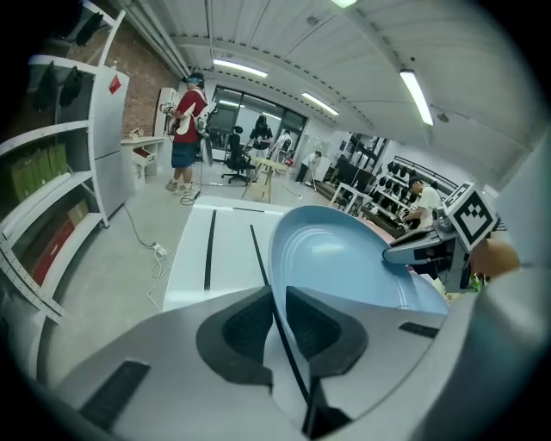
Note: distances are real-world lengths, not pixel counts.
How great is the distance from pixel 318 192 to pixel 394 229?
3.469 meters

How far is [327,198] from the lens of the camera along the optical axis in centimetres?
428.5

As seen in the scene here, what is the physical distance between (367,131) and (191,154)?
502.8 centimetres

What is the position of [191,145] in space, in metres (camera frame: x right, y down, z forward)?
(-1.114, -1.011, 1.375)

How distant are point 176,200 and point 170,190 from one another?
14.13 inches

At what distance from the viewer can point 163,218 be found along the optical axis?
124.5cm

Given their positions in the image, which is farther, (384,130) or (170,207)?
(384,130)

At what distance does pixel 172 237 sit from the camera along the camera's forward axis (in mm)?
1119

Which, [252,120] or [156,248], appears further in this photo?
[252,120]

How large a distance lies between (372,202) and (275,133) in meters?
4.180

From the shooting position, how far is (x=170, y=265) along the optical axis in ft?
2.970

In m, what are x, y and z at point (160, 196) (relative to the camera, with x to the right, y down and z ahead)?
(-1.687, -0.372, 1.501)

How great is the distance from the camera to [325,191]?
450.2cm

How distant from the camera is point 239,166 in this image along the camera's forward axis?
99.62 inches

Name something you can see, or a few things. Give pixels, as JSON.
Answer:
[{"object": "large blue plate", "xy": [344, 257]}]

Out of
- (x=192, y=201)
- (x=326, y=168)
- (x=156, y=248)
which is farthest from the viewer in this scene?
(x=326, y=168)

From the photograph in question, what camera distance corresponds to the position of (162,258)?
91.1 centimetres

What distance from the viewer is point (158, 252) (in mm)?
933
